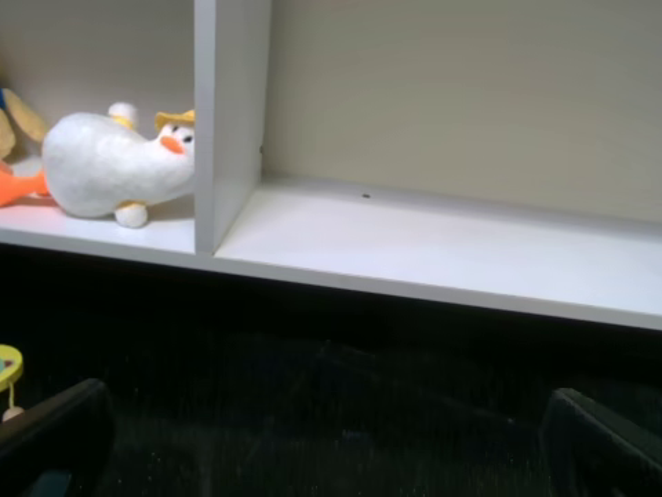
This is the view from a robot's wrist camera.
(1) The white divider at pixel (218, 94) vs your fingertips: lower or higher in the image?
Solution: higher
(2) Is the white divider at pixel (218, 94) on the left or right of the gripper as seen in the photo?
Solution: left
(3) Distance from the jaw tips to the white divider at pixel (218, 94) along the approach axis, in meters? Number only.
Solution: 0.217
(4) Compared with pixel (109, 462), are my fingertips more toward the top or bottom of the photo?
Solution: top
